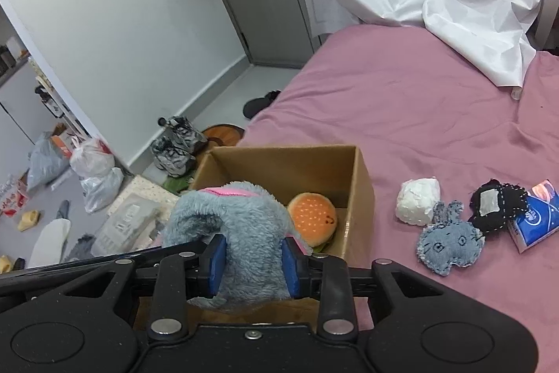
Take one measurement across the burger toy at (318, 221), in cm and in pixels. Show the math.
Actual size ≈ 5.2 cm
Opposite edges: (294, 197), (332, 235)
Apparent size = √((332 - 294)² + (235 - 197)²) = 54 px
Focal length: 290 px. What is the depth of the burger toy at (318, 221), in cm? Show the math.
Depth = focal length × actual size / apparent size = 290 × 5.2 / 54 = 27.9 cm
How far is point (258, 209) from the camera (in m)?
0.140
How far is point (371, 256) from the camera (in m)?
0.259
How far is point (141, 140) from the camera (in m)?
1.317
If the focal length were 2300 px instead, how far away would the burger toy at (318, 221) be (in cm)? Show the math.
Depth = focal length × actual size / apparent size = 2300 × 5.2 / 54 = 221.5 cm
